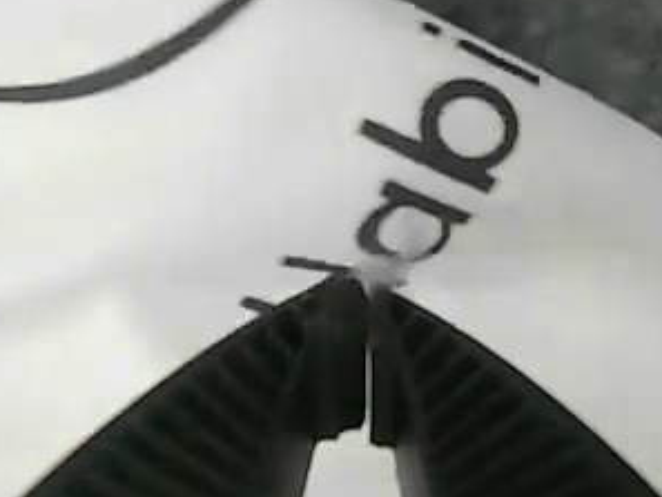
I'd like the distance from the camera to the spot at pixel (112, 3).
roughly 13.1 cm

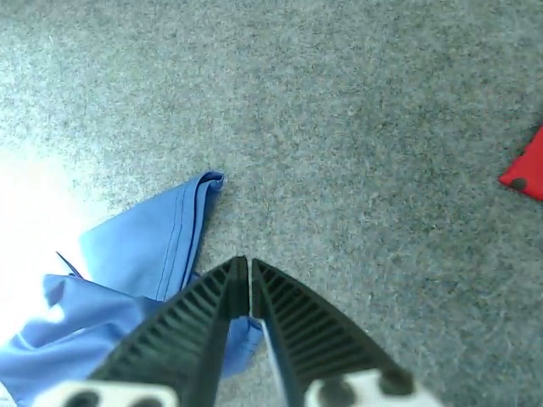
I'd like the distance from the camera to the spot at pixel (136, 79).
roughly 33.4 cm

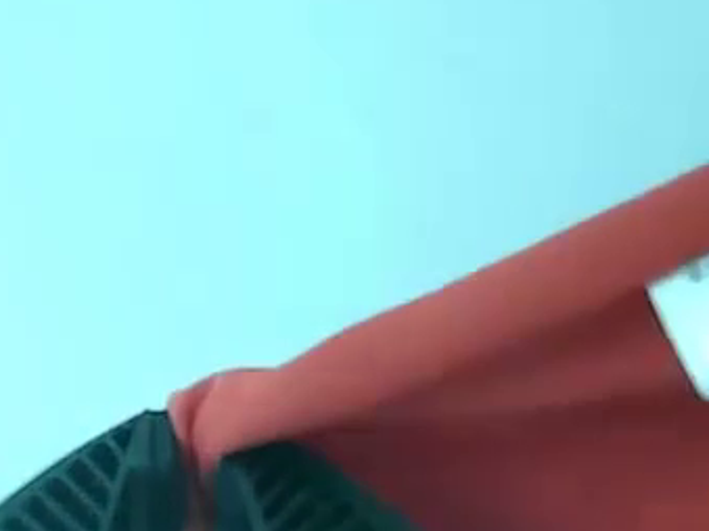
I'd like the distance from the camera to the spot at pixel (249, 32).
roughly 51.5 cm

